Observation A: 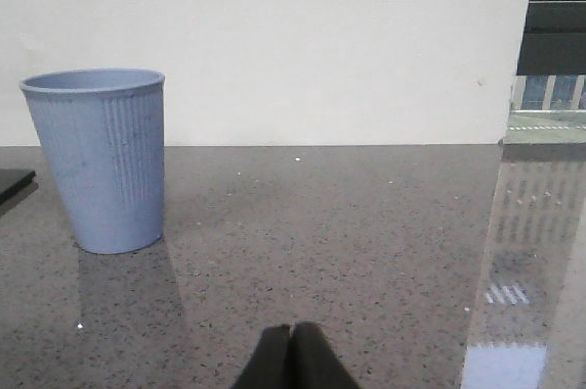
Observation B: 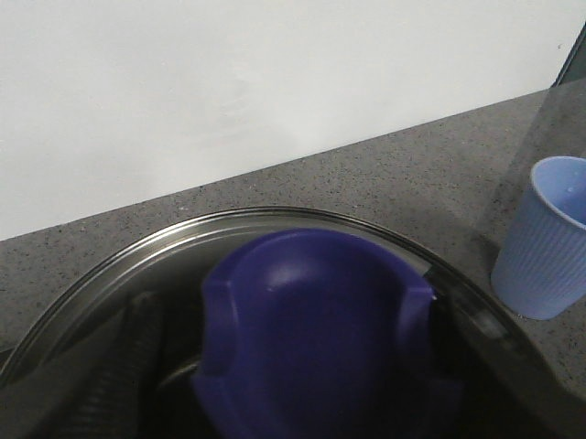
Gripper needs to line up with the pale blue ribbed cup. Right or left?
Right
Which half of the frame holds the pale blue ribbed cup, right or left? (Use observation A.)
Left
